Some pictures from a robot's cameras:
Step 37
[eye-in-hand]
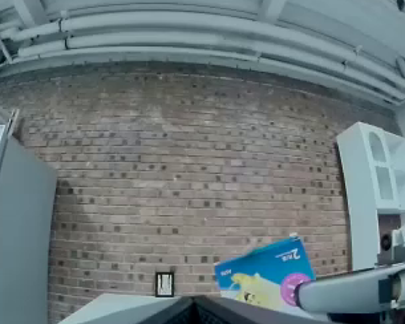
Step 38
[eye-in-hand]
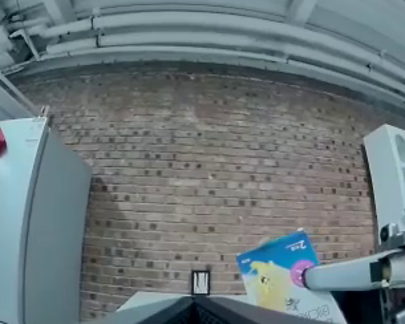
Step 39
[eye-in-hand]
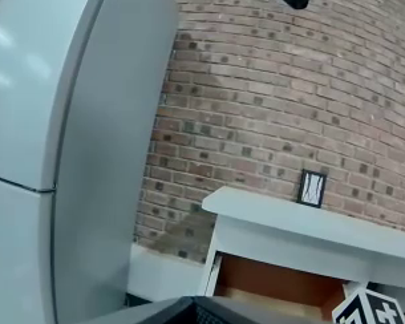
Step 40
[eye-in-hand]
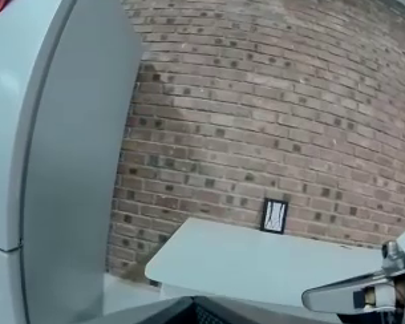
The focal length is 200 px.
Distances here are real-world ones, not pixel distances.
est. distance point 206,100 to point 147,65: 35 cm
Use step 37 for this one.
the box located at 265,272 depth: 17 cm
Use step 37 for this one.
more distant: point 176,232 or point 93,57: point 93,57
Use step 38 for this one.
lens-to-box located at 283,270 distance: 20 cm
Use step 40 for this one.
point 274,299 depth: 27 cm
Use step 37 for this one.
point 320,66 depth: 164 cm
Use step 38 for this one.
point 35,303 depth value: 52 cm
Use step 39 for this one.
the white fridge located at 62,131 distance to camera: 38 cm
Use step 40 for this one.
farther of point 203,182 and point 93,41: point 203,182
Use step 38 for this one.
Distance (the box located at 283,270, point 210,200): 105 cm
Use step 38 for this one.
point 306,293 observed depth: 18 cm
